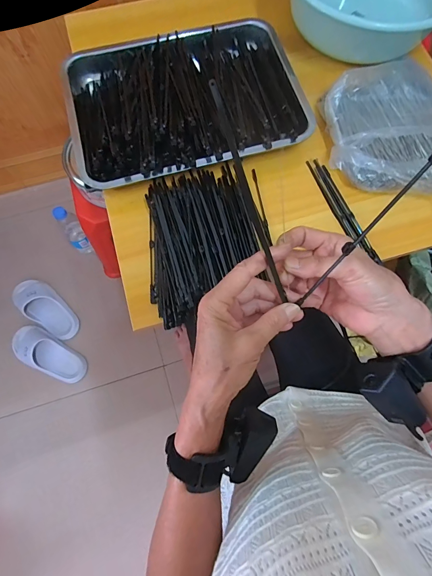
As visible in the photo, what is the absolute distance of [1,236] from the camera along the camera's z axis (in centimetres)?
103.0

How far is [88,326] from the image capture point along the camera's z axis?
92.8cm

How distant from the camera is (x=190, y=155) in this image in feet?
1.41

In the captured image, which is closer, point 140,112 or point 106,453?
point 140,112

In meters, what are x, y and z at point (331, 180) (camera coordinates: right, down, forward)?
(0.173, -0.161, 0.470)

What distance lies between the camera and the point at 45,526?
784 mm

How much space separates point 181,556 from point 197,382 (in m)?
0.14

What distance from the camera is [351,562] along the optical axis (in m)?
0.18

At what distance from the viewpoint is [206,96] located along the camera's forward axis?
464 millimetres

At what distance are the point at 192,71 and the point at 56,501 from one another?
100.3cm

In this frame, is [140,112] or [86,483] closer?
[140,112]

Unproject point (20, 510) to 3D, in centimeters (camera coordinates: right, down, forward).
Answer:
(-49.4, 56.3, 79.3)

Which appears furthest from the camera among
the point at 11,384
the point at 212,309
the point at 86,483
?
the point at 11,384

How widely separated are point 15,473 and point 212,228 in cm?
86.0

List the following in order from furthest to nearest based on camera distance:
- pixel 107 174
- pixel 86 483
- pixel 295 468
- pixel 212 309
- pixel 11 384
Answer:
pixel 11 384 > pixel 86 483 > pixel 107 174 > pixel 295 468 > pixel 212 309

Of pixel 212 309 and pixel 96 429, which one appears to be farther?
pixel 96 429

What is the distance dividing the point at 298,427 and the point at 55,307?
2.590ft

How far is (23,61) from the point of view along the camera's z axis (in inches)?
27.15

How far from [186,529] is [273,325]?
178mm

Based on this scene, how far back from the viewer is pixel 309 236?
29.4 centimetres

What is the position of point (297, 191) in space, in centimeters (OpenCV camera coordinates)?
(12.1, -14.2, 46.5)

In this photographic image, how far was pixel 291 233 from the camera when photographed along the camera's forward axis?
28.7cm

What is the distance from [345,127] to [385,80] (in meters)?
0.09
